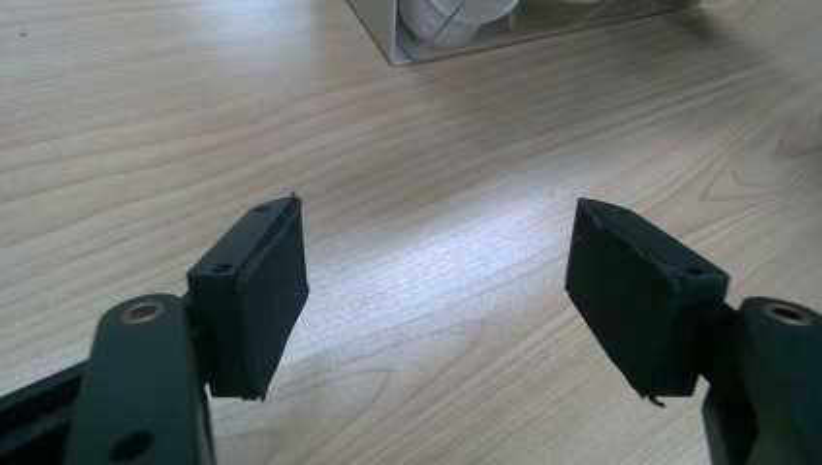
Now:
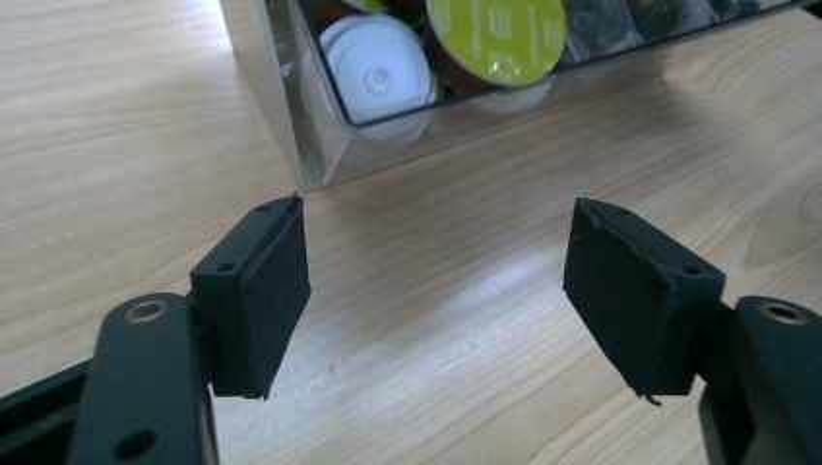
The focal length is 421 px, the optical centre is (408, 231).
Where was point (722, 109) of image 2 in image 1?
[752, 36]
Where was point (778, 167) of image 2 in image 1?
[802, 86]
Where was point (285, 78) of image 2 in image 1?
out of view
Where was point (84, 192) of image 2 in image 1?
[187, 48]
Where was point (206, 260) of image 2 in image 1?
on the gripper
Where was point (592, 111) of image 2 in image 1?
[638, 27]
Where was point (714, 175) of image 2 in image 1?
[747, 88]
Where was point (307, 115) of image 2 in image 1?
out of view
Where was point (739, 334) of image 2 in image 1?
on the gripper
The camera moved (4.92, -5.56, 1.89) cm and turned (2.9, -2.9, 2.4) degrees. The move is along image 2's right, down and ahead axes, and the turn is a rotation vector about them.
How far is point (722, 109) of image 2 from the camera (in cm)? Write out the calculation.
In image 1: (752, 36)
Lens distortion: small
Corrected for the turn = (752, 36) rotated by (-2.9, 2.9, -2.4) degrees = (772, 39)
Parallax in y = 39 - 109 = -70 px
Pixels from centre = 39 - 231 = -192 px
Depth = (focal length * move down - pixels from centre * move ahead) / parallax = (421 * (-5.56) - (-192) * 1.89) / (-70) = (-2340.76 - (-362.88)) / (-70) = -1977.88 / (-70) = 28.3 cm
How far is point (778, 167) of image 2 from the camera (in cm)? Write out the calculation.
In image 1: (802, 86)
Lens distortion: small
Corrected for the turn = (802, 86) rotated by (-2.9, 2.9, -2.4) degrees = (830, 86)
Parallax in y = 86 - 167 = -81 px
Pixels from centre = 86 - 231 = -145 px
Depth = (focal length * move down - pixels from centre * move ahead) / parallax = (421 * (-5.56) - (-145) * 1.89) / (-81) = (-2340.76 - (-274.05)) / (-81) = -2066.71 / (-81) = 25.5 cm
